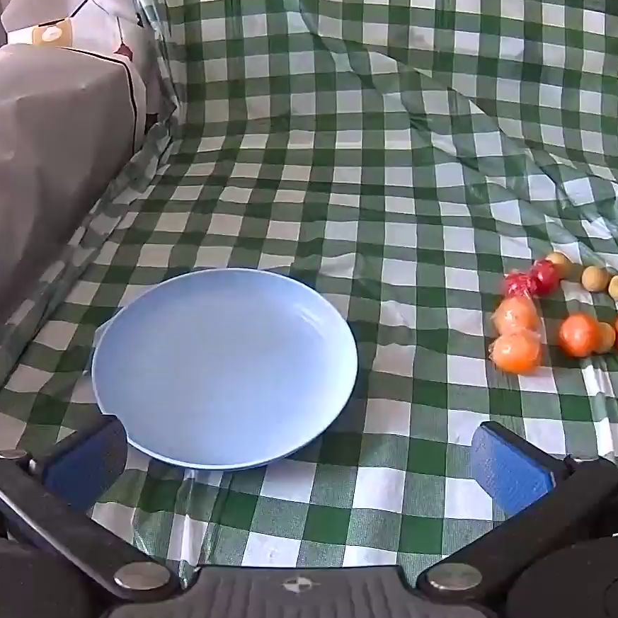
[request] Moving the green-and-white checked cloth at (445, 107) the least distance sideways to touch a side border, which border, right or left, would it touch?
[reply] Right
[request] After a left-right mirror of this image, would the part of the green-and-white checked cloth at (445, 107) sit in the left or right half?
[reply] Left
